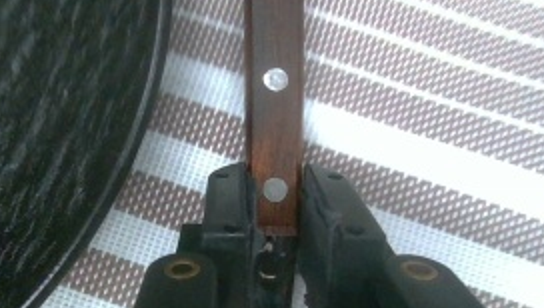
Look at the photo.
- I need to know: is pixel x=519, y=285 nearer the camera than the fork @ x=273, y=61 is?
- No
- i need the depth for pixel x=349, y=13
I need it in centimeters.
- Estimated at 12.7 cm.
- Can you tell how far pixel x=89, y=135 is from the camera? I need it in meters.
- Its depth is about 0.093 m.
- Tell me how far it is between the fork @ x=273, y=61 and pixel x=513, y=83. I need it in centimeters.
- They're about 7.4 cm apart.
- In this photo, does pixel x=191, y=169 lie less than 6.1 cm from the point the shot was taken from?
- No
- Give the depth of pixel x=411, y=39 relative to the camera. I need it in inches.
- Roughly 5.0 in from the viewpoint.
